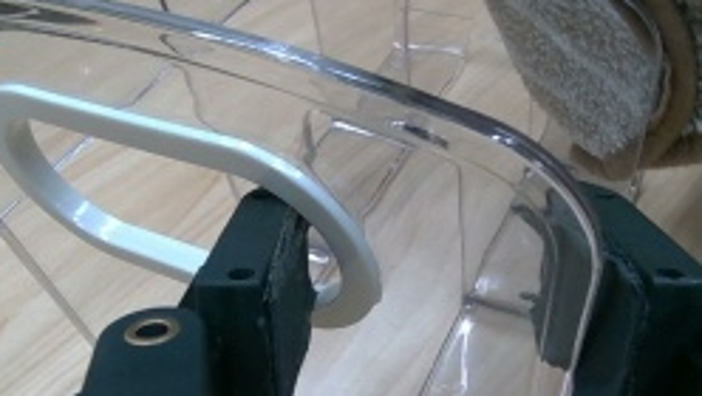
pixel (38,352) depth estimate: 0.235 m.
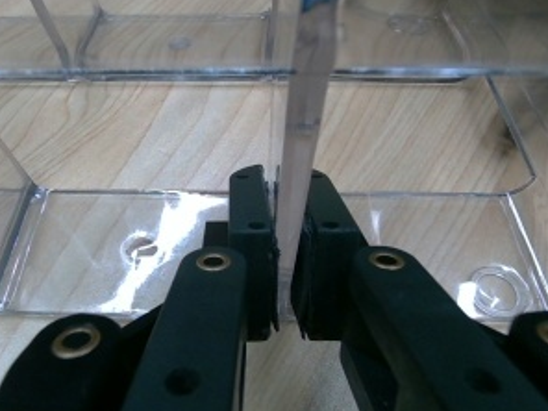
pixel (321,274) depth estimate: 0.080 m.
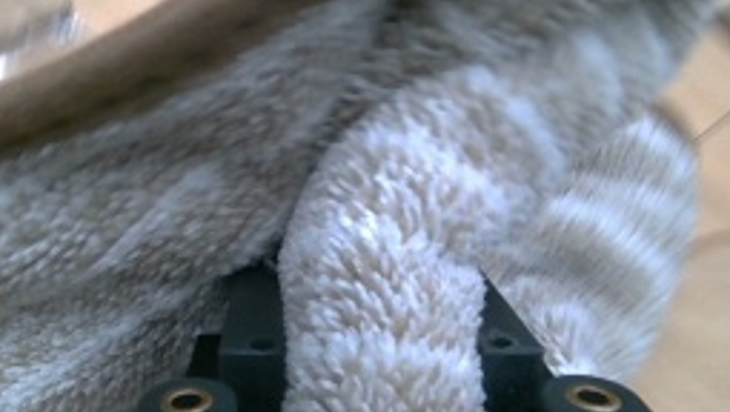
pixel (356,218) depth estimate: 0.076 m.
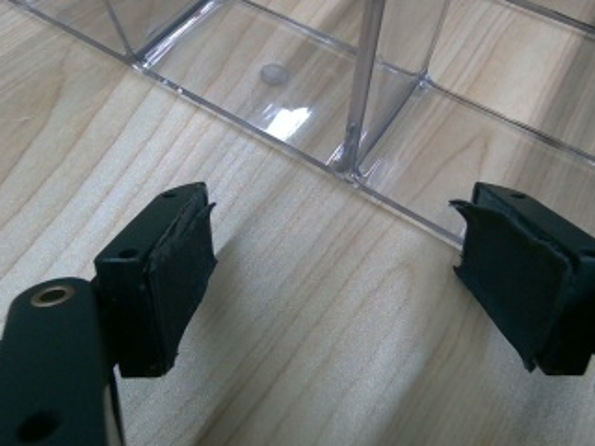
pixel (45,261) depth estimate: 0.108 m.
